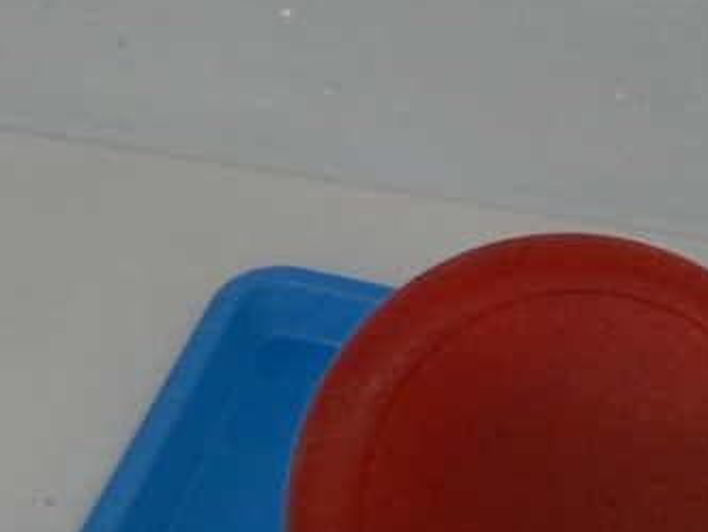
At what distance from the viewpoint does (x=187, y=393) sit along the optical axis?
0.388 meters

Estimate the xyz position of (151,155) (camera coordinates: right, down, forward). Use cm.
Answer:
(-13.5, -7.4, 59.5)

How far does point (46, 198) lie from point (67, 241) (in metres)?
0.049

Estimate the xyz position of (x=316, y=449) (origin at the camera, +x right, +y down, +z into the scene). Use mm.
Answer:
(-3, 15, 70)

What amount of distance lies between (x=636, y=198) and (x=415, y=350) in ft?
1.748

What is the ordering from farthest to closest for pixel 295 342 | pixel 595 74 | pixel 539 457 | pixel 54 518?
pixel 595 74, pixel 295 342, pixel 54 518, pixel 539 457

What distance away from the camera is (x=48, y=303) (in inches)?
18.73

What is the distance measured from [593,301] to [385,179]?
52.3 cm

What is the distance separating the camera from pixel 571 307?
6.6 centimetres

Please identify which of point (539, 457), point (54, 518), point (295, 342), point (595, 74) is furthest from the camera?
point (595, 74)

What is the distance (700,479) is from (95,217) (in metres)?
0.509

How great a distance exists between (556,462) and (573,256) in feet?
0.052

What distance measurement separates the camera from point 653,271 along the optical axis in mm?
65

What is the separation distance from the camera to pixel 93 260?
1.657 ft

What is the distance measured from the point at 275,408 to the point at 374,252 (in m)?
0.138

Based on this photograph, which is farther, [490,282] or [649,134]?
[649,134]

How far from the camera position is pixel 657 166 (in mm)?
556

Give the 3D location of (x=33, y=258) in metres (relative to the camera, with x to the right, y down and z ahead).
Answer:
(-0.179, -0.004, 0.504)

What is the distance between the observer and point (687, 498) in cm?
6.3

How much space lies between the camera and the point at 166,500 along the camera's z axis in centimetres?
36.8

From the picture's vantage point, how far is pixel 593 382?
0.065m

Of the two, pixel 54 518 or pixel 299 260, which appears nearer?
pixel 54 518

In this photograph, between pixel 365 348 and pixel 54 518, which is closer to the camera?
pixel 365 348
